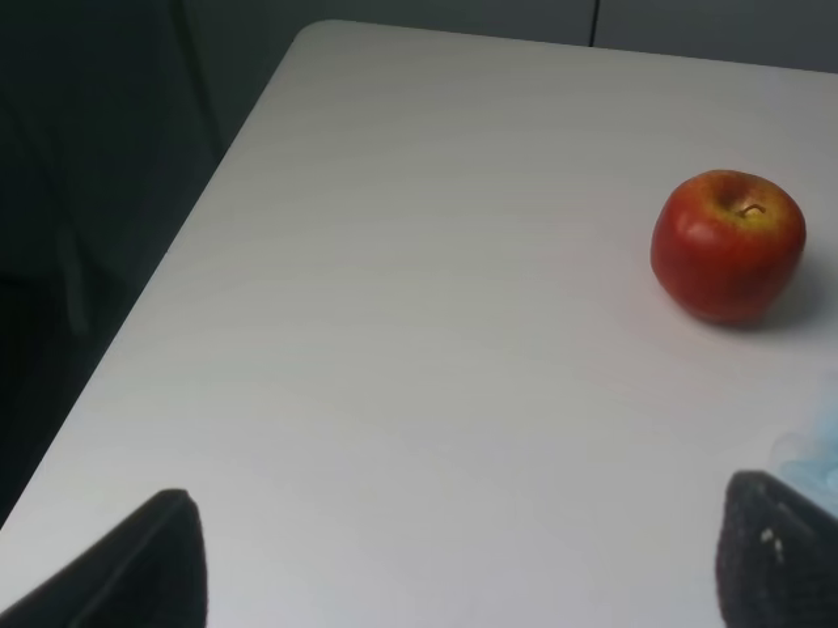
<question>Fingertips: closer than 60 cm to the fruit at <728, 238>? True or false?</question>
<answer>True</answer>
